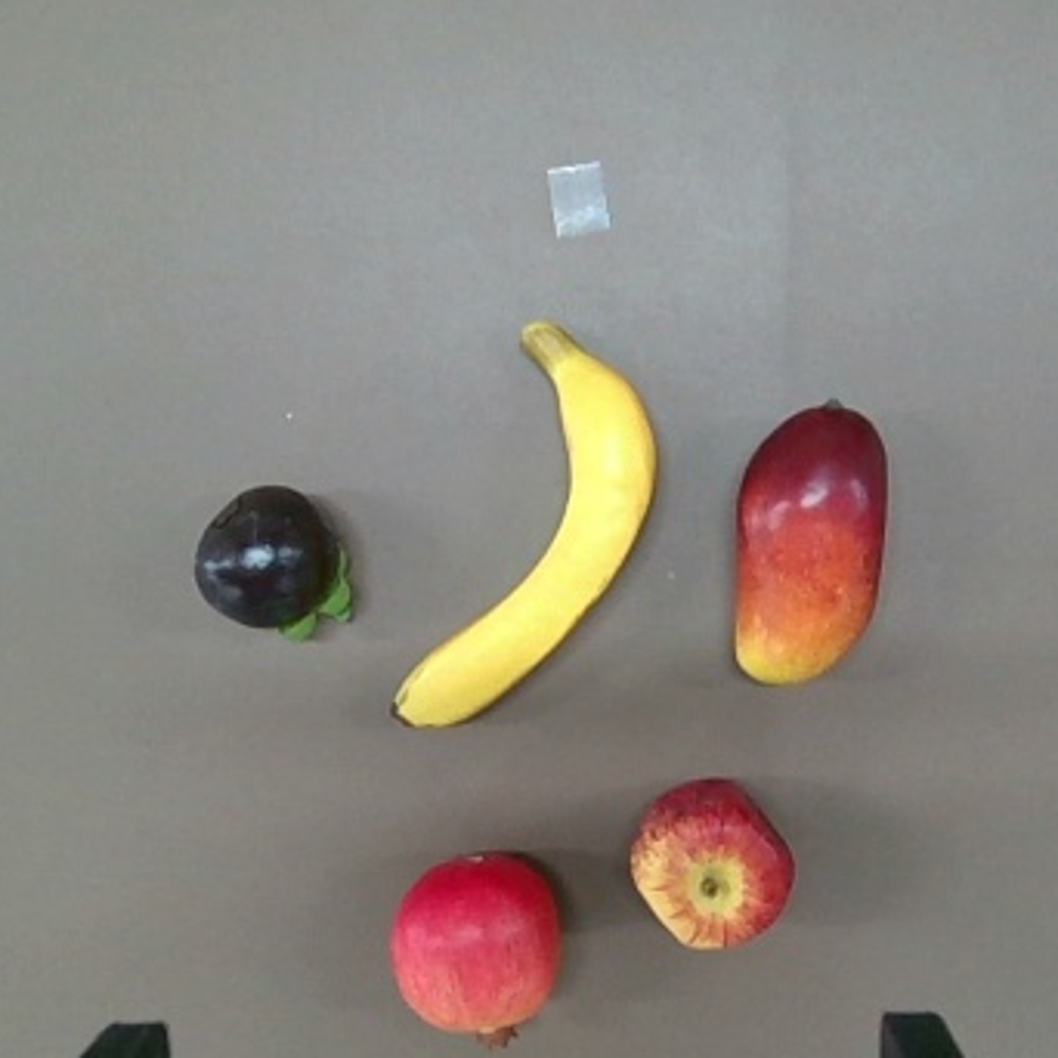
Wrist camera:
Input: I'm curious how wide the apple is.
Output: 0.064 m
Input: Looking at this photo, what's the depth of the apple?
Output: 0.510 m
